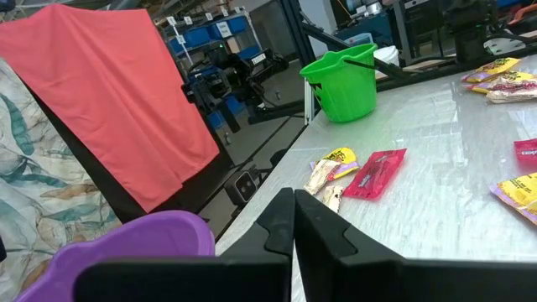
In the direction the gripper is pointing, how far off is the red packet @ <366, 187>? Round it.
23 cm along the approach axis.

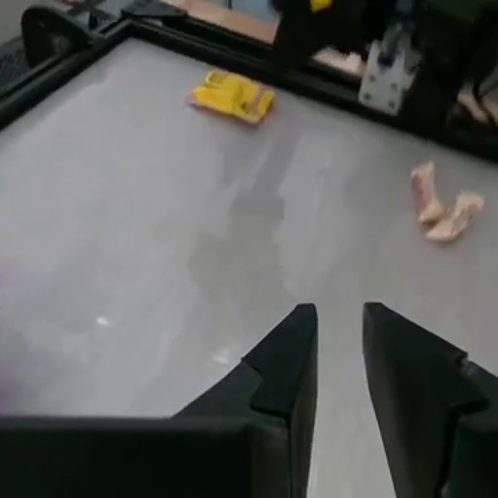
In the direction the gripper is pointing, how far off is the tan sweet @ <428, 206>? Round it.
32 cm along the approach axis.

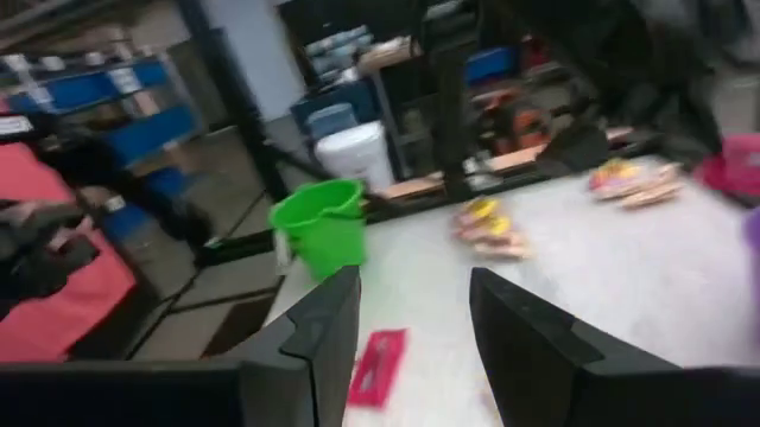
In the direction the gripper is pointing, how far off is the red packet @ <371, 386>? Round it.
26 cm along the approach axis.

